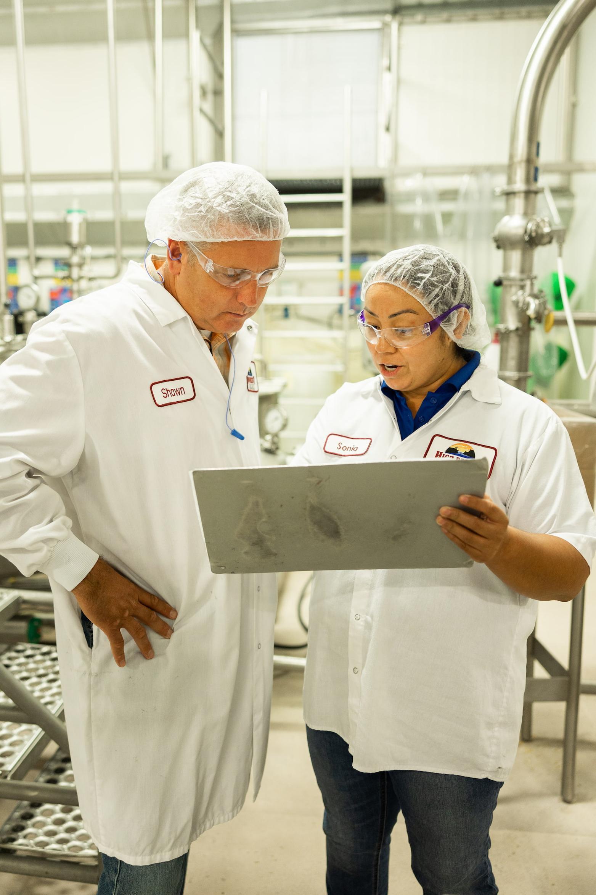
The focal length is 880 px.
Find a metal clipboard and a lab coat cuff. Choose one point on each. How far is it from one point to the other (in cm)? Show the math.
Metal clipboard: pixel (334, 514), depth ≈ 129.2 cm
Lab coat cuff: pixel (69, 562), depth ≈ 139.5 cm
Gap in the image plane ≈ 42.2 cm
Depth gap = 139.5 - 129.2 = 10.3 cm
Straight-line distance = √(gap in the image plane² + depth gap²) = √(42.2² + 10.3²) = 43.4 cm
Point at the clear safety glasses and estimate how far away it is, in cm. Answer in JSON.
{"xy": [403, 333], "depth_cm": 150.3}
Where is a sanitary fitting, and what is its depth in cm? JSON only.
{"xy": [523, 232], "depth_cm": 219.9}
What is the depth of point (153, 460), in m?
1.466
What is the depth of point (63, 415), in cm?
139.0
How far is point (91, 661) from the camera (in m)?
1.476
